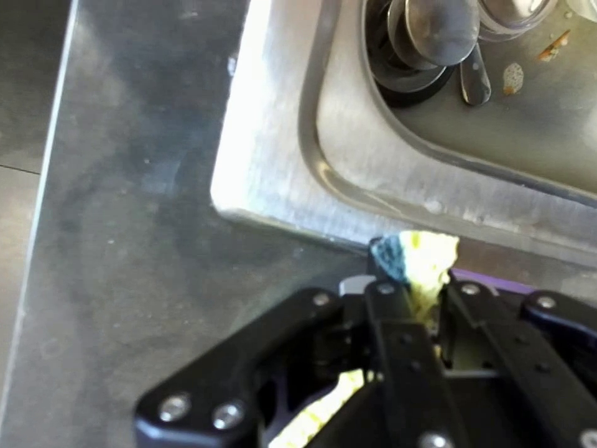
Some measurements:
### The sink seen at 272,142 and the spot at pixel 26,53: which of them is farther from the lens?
spot at pixel 26,53

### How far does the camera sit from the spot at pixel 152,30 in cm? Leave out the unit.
14.0

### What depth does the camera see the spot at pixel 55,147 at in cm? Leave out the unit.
14.3

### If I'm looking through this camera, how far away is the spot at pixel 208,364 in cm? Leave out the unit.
9.6

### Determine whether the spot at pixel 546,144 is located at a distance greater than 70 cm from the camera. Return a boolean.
false

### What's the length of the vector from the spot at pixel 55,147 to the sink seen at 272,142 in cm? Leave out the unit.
6.6

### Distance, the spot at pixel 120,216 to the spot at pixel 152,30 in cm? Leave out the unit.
5.9

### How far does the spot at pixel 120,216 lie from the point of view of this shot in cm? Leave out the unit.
15.2

